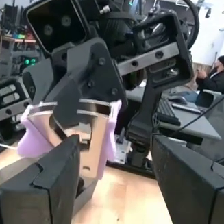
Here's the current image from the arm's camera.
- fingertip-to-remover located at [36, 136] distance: 3.8cm.
